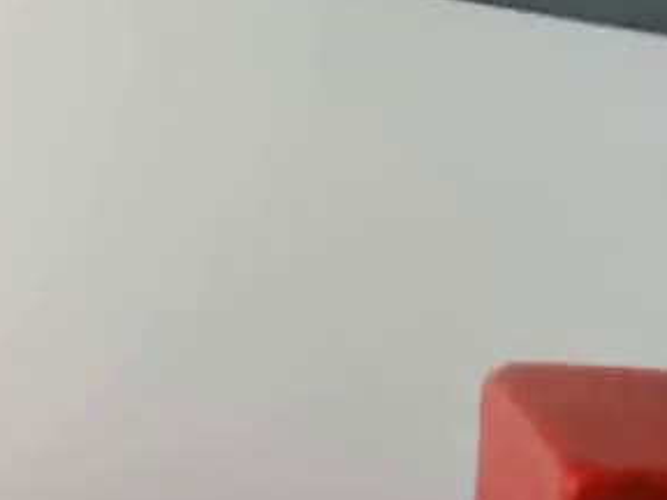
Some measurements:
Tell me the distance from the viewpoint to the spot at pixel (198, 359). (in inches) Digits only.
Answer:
15.7
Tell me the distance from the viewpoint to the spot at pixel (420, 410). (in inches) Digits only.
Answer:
15.5
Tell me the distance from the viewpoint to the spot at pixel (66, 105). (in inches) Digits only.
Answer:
16.9
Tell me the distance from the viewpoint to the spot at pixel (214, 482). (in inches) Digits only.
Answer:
15.2
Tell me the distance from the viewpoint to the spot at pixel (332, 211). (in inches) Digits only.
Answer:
16.4
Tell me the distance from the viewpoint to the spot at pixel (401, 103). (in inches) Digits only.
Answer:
16.9
